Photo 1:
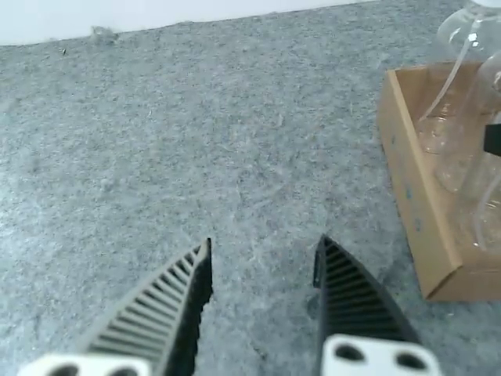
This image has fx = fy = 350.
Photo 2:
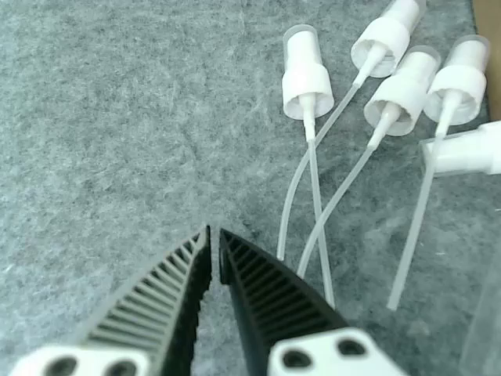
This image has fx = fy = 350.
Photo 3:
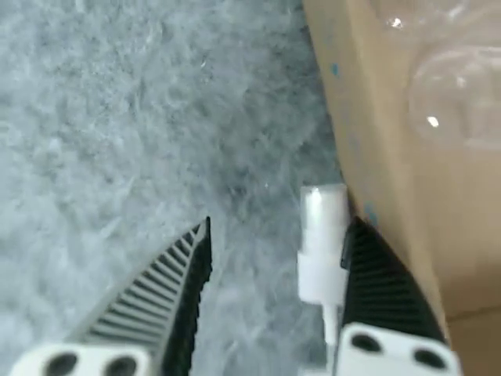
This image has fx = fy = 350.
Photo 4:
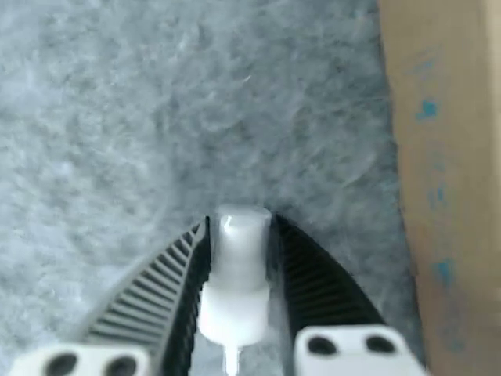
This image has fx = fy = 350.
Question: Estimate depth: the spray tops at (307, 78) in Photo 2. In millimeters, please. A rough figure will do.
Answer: 165 mm.

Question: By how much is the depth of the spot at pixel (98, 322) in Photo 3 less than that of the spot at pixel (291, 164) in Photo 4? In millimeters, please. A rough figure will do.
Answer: 38 mm.

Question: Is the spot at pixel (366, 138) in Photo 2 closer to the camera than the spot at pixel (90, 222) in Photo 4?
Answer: No.

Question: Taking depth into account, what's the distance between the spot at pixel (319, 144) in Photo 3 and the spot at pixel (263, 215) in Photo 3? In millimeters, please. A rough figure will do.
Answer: 37 mm.

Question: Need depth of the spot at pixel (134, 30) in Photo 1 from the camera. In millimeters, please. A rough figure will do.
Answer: 488 mm.

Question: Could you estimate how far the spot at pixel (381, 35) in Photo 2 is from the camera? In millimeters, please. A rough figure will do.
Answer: 163 mm.

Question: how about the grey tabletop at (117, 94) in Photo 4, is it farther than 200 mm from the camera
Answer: No.

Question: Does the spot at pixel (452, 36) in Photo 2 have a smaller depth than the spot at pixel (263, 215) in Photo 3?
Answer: No.

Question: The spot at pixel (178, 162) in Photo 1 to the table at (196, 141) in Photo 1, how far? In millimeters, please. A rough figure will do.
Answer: 30 mm.

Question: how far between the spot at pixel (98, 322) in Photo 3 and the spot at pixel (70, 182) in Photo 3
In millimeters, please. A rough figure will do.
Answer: 80 mm.

